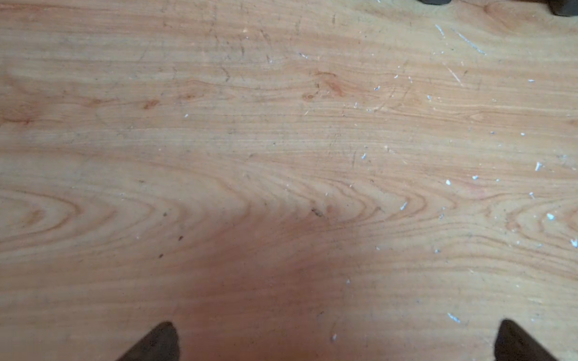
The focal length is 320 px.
| pixel (x=138, y=127) or pixel (x=493, y=259) in front | Pixel (x=493, y=259) |
| pixel (x=462, y=253) distance from viewpoint | 16.6cm |
| depth order pixel (x=290, y=77) vs pixel (x=51, y=359) - farther | Pixel (x=290, y=77) |
| spatial distance pixel (x=138, y=127) to pixel (x=290, y=77) | 9.8cm |
| distance from pixel (x=19, y=292) to pixel (x=462, y=253) | 21.6cm |
| pixel (x=466, y=133) camera range | 19.7cm |
